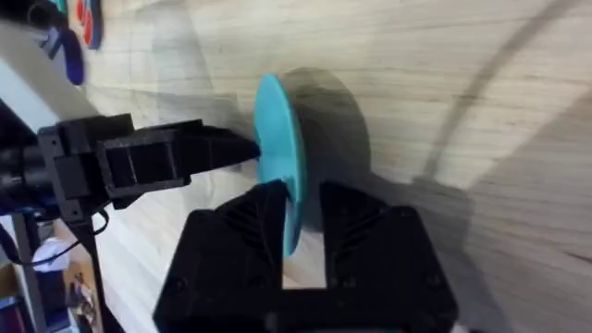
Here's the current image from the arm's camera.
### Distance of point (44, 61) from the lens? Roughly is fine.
10 inches.

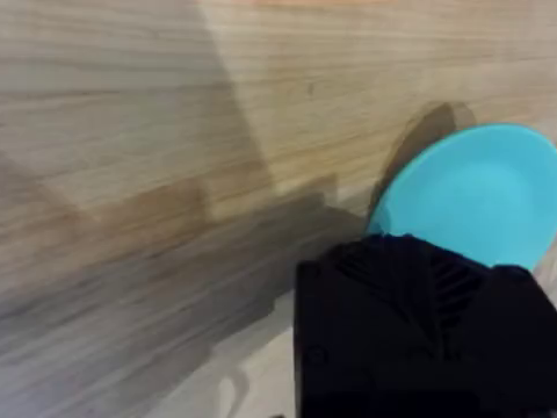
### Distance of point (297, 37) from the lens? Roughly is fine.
5 inches.

